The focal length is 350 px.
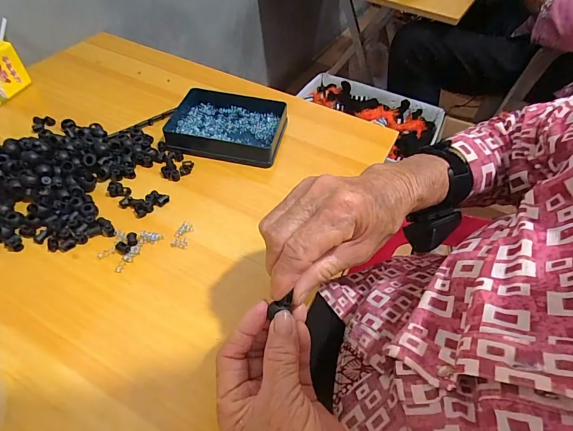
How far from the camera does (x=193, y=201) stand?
0.41 m

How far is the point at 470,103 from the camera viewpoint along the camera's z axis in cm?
148.6

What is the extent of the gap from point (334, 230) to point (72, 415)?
0.812ft

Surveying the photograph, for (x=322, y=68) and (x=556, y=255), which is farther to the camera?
(x=322, y=68)

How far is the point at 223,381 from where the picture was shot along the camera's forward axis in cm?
23.8

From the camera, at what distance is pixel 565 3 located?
0.75 m

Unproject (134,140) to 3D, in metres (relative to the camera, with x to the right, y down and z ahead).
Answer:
(-0.202, -0.100, 0.462)

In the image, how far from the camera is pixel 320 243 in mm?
221

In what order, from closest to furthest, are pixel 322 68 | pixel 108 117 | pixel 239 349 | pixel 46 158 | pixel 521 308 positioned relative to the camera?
pixel 521 308 < pixel 239 349 < pixel 46 158 < pixel 108 117 < pixel 322 68

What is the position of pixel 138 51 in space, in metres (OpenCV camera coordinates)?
(-0.266, -0.295, 0.625)

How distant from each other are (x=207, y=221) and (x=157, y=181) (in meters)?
0.09

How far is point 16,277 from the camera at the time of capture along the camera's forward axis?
344mm

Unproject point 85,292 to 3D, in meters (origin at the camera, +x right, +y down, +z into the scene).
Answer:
(-0.193, 0.074, 0.337)

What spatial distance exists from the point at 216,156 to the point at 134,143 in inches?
4.26

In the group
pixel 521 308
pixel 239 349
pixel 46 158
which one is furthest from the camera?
pixel 46 158

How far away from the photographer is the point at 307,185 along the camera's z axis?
25.0 cm

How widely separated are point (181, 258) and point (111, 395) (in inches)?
5.25

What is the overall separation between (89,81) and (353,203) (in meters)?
0.54

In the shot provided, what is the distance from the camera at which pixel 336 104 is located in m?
0.96

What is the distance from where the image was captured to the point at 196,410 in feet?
0.92

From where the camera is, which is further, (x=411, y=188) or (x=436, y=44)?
(x=436, y=44)

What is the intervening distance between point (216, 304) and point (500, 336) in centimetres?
23.3

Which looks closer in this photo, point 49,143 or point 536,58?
point 49,143
